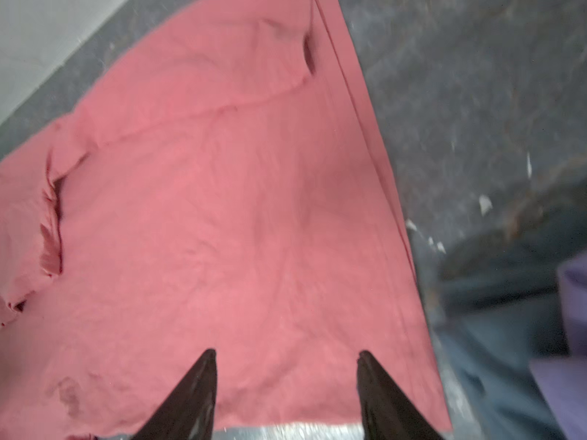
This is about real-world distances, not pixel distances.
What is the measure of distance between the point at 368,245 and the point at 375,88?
0.393 feet

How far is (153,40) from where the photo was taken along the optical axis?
0.961 feet

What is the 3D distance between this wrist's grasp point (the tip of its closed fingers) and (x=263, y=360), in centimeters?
14.1

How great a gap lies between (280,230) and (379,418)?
0.161m

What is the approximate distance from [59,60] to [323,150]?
450mm

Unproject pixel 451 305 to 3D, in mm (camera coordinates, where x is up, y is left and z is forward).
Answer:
(-48, -95, 151)

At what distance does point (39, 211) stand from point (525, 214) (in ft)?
1.836

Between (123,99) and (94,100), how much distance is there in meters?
0.038

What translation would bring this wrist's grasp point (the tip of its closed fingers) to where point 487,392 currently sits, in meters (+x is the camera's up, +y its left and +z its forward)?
(-0.027, -0.097, 0.027)

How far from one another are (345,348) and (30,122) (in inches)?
21.57

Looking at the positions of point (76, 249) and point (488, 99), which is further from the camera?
point (76, 249)

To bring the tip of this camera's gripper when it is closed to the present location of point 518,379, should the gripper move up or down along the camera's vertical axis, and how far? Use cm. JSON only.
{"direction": "down", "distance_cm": 1.8}

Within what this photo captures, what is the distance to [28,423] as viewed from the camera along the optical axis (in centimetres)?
32.4

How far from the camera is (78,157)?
1.024ft

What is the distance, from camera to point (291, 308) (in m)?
0.212

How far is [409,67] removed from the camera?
0.195 metres

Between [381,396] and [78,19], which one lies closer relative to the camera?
[381,396]

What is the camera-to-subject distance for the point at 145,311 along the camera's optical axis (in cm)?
26.6

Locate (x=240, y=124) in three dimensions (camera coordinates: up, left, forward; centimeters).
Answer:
(8.9, 5.3, 24.4)

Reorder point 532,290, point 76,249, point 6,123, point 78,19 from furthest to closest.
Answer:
point 6,123, point 78,19, point 76,249, point 532,290

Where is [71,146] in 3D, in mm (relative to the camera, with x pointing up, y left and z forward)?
(88, 285, 308)

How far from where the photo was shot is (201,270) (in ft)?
0.806

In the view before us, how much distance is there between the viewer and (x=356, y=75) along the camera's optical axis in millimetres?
209

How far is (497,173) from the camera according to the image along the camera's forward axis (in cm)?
17.1

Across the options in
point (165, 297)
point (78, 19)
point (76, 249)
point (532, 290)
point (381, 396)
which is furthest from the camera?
point (78, 19)

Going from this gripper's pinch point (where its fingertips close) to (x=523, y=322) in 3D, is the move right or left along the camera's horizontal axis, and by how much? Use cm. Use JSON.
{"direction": "right", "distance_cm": 11.3}

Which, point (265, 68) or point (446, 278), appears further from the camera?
point (265, 68)
